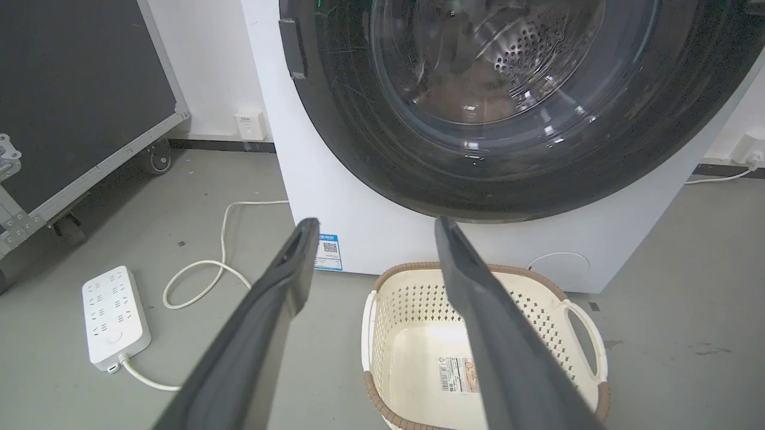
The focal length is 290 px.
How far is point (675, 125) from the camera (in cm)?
30.5
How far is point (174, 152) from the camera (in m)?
1.07
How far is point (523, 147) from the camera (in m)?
0.40
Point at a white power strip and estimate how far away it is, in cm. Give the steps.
Position in the image: (115, 320)
Endpoints: (86, 328), (143, 312)
Size in pixels = √((143 - 86)² + (328 - 312)²) = 59 px
Physical size ≈ 10.7 cm
Distance from the camera = focal length · physical size / size in pixels = 290 · 10.7 / 59 = 52.6 cm
